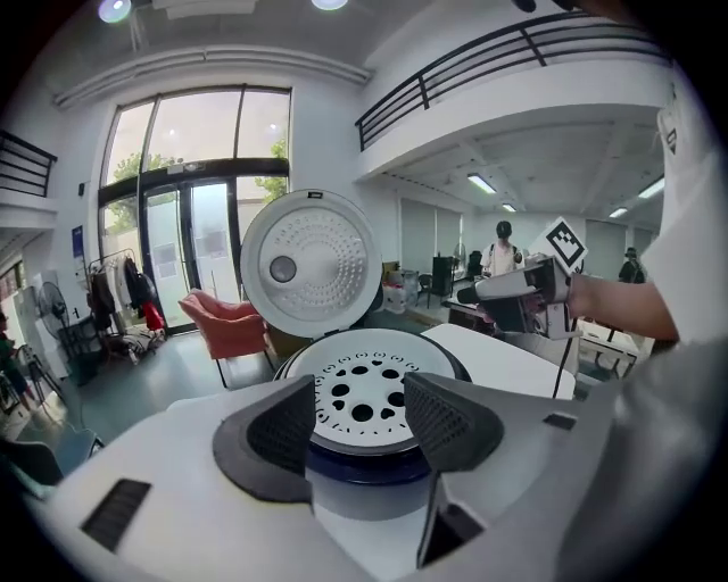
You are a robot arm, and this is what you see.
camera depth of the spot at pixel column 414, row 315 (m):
2.98
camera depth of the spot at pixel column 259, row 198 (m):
2.46
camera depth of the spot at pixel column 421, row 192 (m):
3.99
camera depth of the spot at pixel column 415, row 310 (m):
3.28
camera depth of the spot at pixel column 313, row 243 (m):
0.30
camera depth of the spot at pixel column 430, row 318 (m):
2.81
